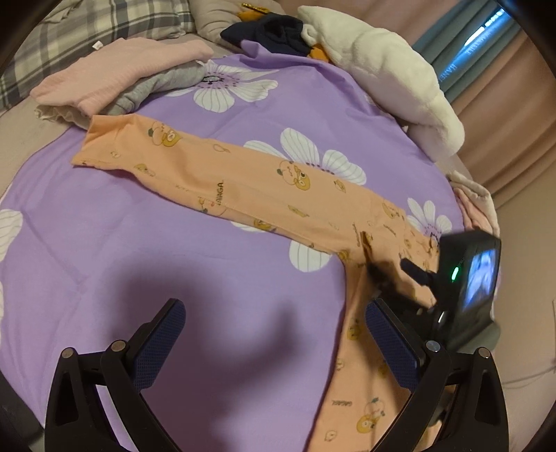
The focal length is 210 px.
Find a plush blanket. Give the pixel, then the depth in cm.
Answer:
(392, 80), 33.1 cm

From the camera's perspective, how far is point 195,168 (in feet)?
0.64

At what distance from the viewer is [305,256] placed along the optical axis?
0.22m

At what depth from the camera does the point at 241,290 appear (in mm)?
177

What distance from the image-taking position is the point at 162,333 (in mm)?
80

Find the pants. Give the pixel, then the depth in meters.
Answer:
(264, 195), 0.224 meters

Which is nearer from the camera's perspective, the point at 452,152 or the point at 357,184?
the point at 357,184

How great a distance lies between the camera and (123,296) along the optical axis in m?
0.13

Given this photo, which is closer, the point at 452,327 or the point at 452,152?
the point at 452,327

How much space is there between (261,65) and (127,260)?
0.48 metres

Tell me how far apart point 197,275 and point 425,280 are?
0.26 metres

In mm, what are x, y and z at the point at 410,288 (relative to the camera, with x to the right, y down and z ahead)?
(196, 72, 266)

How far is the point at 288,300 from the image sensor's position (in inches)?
7.58

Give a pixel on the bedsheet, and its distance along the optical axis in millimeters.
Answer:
(173, 261), 161 millimeters

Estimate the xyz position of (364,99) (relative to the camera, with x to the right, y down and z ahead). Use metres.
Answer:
(0.213, -0.341, 0.411)

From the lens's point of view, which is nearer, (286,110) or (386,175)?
(286,110)

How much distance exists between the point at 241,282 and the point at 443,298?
17.7cm

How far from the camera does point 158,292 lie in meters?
0.14

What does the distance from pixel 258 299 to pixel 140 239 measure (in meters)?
0.11

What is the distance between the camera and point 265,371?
15.4 centimetres
